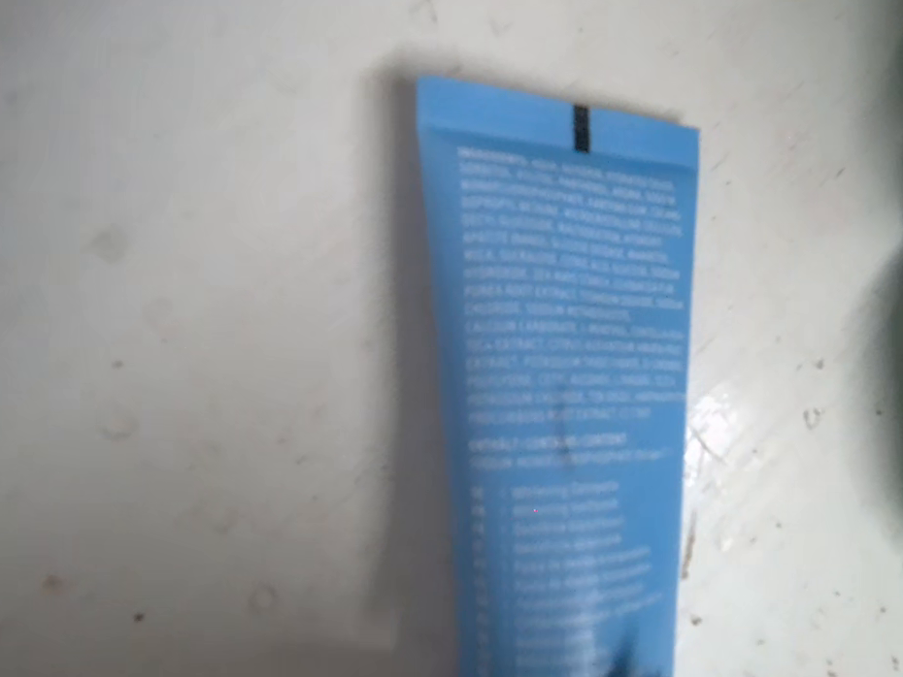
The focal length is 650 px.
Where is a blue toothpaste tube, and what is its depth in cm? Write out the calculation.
Location: (555, 186)
Endpoints: (452, 515), (680, 515)
Apparent size = 680 - 452 = 228 px
Actual size: about 3.5 cm
Depth = focal length * actual size / apparent size = 650 * 3.5 / 228 = 10.0 cm
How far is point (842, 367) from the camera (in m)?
0.11
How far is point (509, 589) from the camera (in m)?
0.09
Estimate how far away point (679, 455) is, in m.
0.10
